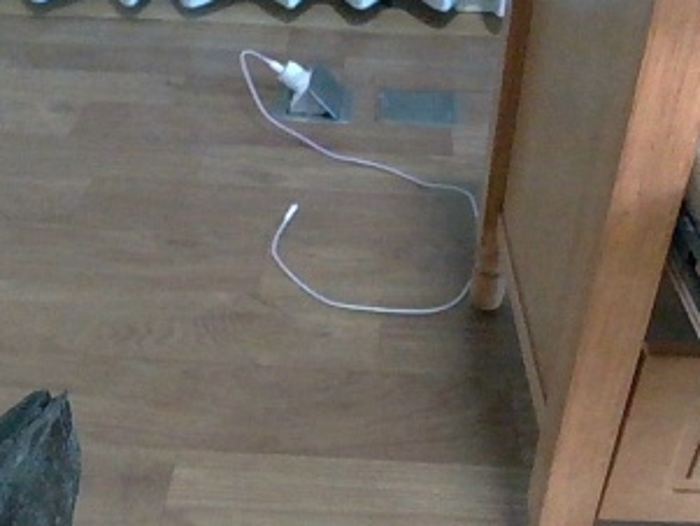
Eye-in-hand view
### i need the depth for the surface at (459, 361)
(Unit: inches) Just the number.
37.2

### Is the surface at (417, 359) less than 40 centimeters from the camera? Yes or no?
No.

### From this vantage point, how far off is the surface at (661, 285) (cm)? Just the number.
51.1

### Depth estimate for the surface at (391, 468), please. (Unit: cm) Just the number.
82.3

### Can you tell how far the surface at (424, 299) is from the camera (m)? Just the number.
1.031

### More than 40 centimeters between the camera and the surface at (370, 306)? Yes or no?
Yes.

